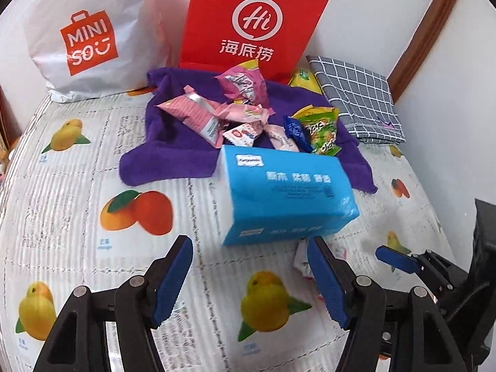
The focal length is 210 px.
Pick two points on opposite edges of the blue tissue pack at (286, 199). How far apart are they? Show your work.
Real span ≈ 9.7 cm
Edge pixels: (283, 150), (290, 239)
Span in the image = sqrt((290 - 283)^2 + (239 - 150)^2) = 89 px
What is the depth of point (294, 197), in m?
0.196
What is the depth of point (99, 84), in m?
0.251
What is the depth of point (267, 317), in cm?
17.6
